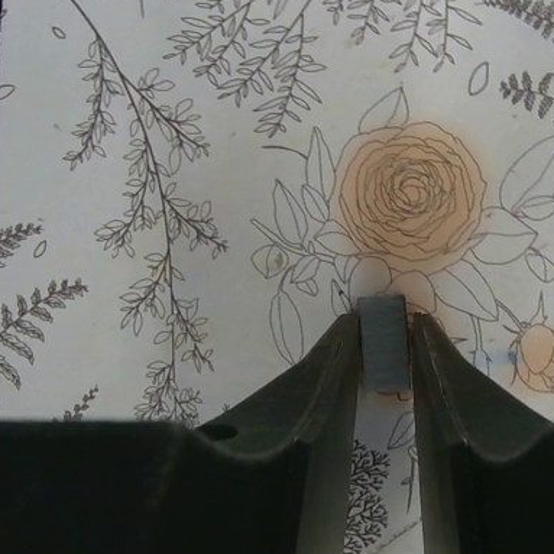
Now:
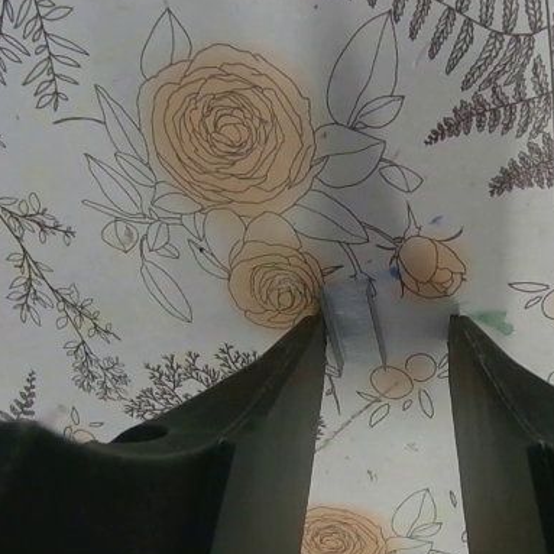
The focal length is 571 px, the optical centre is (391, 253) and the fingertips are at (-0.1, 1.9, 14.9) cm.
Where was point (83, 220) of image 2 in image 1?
[242, 237]
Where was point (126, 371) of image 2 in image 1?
[200, 409]
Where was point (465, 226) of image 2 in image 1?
out of view
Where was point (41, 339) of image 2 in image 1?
[129, 351]
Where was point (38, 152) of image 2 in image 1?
[235, 167]
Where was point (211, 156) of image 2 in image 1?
[387, 209]
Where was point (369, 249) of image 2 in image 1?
[495, 328]
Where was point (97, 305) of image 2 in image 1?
[208, 327]
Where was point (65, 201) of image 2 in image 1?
[235, 216]
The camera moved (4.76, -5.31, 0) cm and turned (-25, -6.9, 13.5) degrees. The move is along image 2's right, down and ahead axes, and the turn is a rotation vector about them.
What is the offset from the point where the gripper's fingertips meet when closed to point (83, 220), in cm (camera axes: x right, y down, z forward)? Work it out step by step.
Same point in image 1: (242, 237)
Lens distortion: small
Corrected for the turn = (242, 237) rotated by (25, 6.9, -13.5) degrees = (272, 5)
Shift in y = 5 - 220 = -215 px
Pixels from centre = 5 - 253 = -248 px
Depth = (focal length · move down - pixels from centre · move ahead) / shift = (571 · (-5.31) - (-248) · 0) / (-215) = (-3032.01 - 0) / (-215) = -3032.01 / (-215) = 14.1 cm
Right of the camera = (x - centre x) · depth / focal length = (83 - 391) · 14.1 / 571 = -7.6 cm
Down from the camera = (y - centre y) · depth / focal length = (220 - 253) · 14.1 / 571 = -0.8 cm
Offset = (right, down, depth) - fingertips = (-7.6, -0.8, 14.1) - (-0.1, 1.9, 14.9) = (-7.5, -2.7, -0.8) cm
Between the fingers? no
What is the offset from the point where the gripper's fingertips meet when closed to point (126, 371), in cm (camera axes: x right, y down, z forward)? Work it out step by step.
Same point in image 1: (200, 409)
Lens distortion: small
Corrected for the turn = (200, 409) rotated by (25, 6.9, -13.5) degrees = (289, 186)
Shift in y = 186 - 371 = -185 px
Pixels from centre = 186 - 253 = -67 px
Depth = (focal length · move down - pixels from centre · move ahead) / shift = (571 · (-5.31) - (-67) · 0) / (-185) = (-3032.01 - 0) / (-185) = -3032.01 / (-185) = 16.4 cm
Right of the camera = (x - centre x) · depth / focal length = (126 - 391) · 16.4 / 571 = -7.6 cm
Down from the camera = (y - centre y) · depth / focal length = (371 - 253) · 16.4 / 571 = 3.4 cm
Offset = (right, down, depth) - fingertips = (-7.6, 3.4, 16.4) - (-0.1, 1.9, 14.9) = (-7.5, 1.5, 1.5) cm
Between the fingers? no
